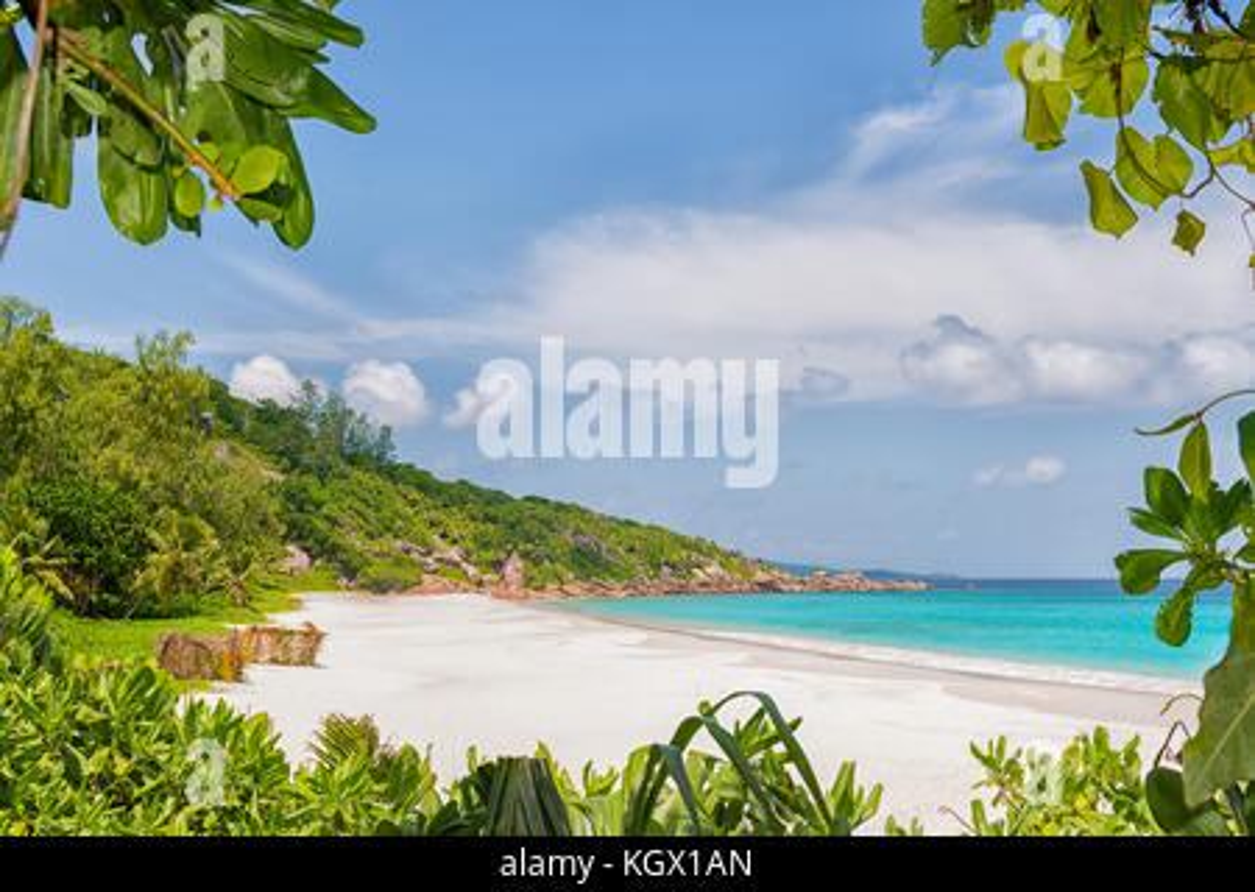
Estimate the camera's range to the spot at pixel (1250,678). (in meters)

around 1.192 meters

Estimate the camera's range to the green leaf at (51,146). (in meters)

around 1.232 meters

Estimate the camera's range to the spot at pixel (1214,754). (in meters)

around 1.190 meters

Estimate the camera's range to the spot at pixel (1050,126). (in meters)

around 1.259 meters

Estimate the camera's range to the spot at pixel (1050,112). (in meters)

around 1.257 meters

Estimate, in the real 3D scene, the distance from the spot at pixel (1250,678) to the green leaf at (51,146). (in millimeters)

around 1386 millimeters

